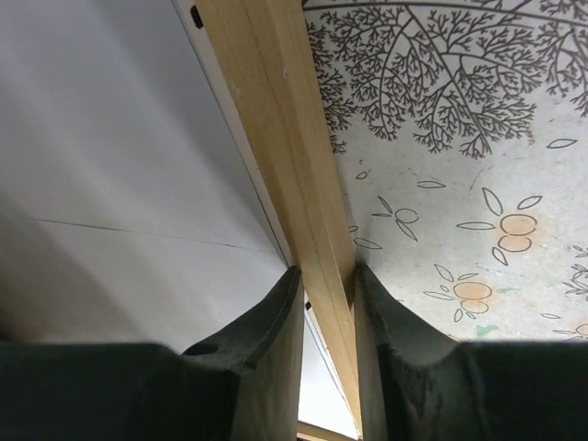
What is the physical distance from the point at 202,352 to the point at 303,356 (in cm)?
15.1

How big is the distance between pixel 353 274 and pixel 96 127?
3.96 inches

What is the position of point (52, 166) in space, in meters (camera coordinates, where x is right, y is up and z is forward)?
(-0.095, 0.021, 0.167)

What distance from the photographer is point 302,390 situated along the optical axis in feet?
0.82

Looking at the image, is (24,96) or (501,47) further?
(24,96)

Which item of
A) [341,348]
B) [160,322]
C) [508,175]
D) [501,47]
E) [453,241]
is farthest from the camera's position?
[160,322]

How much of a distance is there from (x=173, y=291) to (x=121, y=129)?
0.357ft

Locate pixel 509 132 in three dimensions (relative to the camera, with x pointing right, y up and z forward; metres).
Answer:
(0.050, 0.021, 0.088)

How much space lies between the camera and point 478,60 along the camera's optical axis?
0.08 meters

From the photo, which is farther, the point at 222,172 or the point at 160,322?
the point at 160,322

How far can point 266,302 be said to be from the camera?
10.5 centimetres

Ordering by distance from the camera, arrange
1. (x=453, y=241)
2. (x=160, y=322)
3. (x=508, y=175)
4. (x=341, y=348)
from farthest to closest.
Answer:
1. (x=160, y=322)
2. (x=341, y=348)
3. (x=453, y=241)
4. (x=508, y=175)

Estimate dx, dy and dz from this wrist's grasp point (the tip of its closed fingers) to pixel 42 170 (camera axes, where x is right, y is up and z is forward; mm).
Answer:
(-116, 40, 24)

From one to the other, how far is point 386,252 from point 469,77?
67mm

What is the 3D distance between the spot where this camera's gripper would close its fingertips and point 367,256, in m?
0.02

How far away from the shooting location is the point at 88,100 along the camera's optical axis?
0.13 metres

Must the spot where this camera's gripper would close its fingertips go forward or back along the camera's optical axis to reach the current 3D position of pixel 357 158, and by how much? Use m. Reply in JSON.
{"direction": "back", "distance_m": 0.039}

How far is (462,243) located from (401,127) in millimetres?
45

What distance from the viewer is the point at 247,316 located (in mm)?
96

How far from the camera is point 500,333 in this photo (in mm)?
148

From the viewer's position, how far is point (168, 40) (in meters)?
0.10

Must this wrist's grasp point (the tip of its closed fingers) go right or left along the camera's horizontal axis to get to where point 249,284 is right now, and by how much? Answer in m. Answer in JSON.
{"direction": "left", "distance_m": 0.033}

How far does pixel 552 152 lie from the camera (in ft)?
0.29

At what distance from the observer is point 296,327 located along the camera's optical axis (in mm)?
122

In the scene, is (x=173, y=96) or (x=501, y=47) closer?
(x=501, y=47)

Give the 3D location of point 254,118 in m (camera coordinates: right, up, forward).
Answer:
(-0.009, 0.025, 0.098)

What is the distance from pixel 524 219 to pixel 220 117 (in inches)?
3.54
